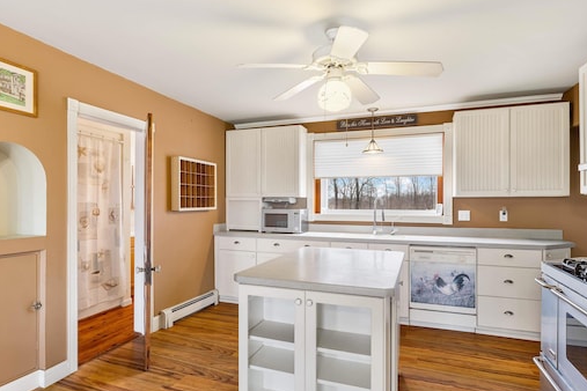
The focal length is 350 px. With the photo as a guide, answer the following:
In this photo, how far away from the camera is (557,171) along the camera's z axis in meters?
3.60

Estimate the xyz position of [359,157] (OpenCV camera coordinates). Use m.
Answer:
(0.83, -0.48, 4.56)

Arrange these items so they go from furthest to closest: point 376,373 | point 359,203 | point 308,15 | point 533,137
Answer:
point 359,203
point 533,137
point 308,15
point 376,373

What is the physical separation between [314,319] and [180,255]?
2.52m

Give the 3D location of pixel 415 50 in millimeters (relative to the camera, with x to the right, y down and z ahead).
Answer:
(880, -1057, 2660)

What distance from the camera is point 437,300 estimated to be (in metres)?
3.68

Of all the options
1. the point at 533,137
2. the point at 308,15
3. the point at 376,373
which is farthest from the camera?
the point at 533,137

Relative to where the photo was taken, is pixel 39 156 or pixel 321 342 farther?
pixel 39 156

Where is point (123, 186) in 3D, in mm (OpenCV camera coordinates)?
(-2205, -110, 4436)

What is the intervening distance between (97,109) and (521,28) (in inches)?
123

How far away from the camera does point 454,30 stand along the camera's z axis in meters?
2.40

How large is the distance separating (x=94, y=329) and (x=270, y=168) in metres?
2.71

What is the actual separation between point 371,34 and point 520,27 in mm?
941

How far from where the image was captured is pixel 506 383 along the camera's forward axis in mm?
2638

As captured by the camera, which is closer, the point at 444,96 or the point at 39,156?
the point at 39,156

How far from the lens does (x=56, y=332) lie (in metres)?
2.48

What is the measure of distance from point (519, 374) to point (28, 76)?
4.20m

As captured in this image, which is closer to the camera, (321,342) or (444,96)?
(321,342)

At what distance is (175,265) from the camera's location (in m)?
3.79

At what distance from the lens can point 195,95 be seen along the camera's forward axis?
3710 mm

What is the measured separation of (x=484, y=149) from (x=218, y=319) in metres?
3.41

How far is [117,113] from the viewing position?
3.03 metres

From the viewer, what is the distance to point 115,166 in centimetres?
433
